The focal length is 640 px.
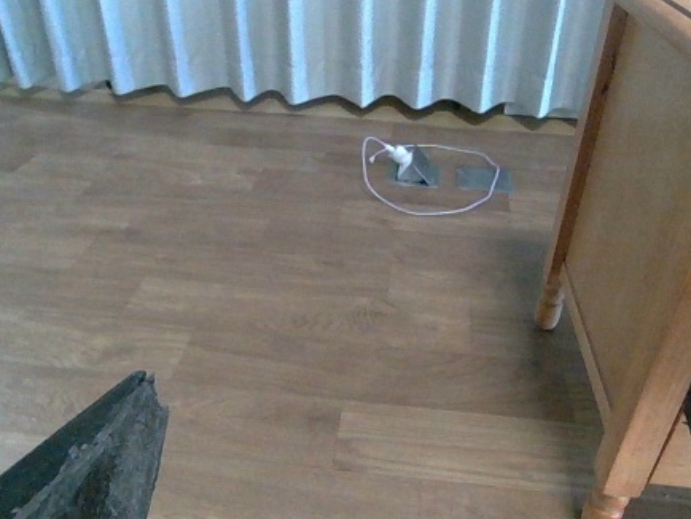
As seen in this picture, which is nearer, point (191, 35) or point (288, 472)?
point (288, 472)

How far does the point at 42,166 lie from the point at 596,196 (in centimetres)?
118.3

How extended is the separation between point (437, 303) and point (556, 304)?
19.0 cm

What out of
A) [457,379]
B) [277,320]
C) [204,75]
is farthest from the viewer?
[204,75]

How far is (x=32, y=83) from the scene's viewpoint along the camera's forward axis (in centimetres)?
179.8

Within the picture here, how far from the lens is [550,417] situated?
0.832 m

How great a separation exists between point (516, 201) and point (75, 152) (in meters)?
1.012

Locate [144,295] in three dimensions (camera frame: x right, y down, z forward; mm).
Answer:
(-327, 59, 1036)

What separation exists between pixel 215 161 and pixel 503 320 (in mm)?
790

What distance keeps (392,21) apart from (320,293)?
89.7cm

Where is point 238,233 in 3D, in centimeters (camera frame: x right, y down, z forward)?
(-20.3, -4.9, 120.9)

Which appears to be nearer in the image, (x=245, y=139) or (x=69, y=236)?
(x=69, y=236)

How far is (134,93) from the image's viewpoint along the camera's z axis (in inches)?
71.85

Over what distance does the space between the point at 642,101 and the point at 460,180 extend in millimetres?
825

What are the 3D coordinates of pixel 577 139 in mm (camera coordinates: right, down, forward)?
(297, -154, 810)

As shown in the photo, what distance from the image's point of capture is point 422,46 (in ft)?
5.337

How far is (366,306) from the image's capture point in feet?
3.379

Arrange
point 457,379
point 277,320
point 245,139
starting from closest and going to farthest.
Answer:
point 457,379 → point 277,320 → point 245,139

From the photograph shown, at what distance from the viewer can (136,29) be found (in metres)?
1.703

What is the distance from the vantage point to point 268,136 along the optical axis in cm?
160.8

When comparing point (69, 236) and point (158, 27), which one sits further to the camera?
point (158, 27)

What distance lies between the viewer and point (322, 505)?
0.709 meters

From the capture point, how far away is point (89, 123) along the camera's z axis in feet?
5.372
